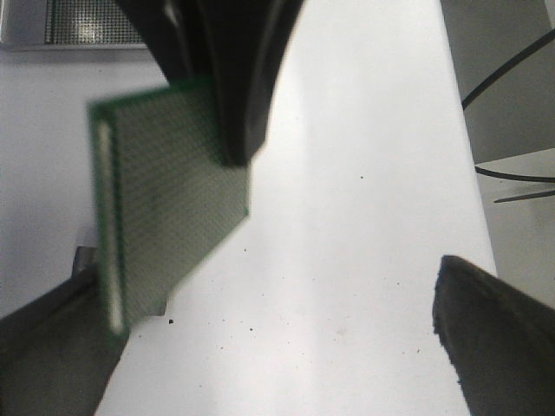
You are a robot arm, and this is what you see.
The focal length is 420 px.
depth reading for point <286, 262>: 26.8 centimetres
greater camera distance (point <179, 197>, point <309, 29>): Point <309, 29>
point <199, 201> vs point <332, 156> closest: Point <199, 201>
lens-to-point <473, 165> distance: 29.6 centimetres
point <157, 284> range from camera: 10.2 centimetres
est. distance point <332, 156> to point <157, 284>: 20.3 centimetres
